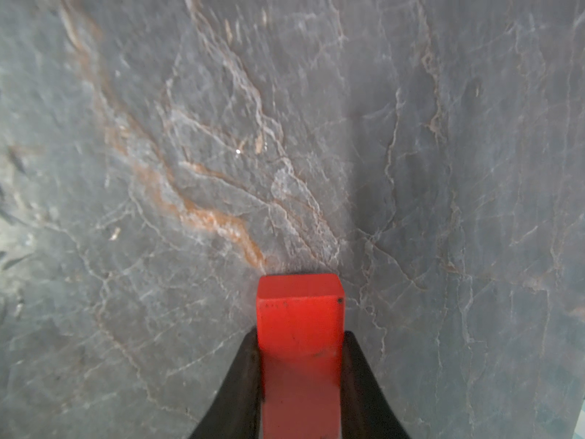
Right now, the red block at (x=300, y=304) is 2.7 centimeters from the gripper tips.
